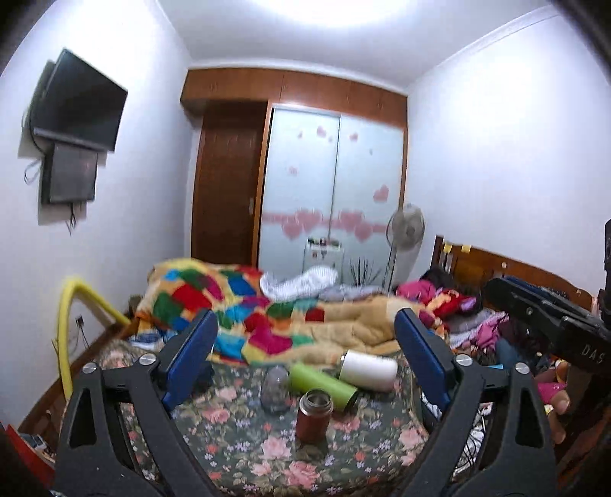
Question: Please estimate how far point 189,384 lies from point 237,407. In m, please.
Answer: 0.453

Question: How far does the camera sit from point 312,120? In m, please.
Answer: 2.212

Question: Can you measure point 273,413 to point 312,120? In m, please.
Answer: 2.466

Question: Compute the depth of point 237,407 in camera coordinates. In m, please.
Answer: 0.405

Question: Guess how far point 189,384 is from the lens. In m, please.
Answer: 0.075

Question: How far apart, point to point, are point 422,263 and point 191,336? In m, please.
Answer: 2.243

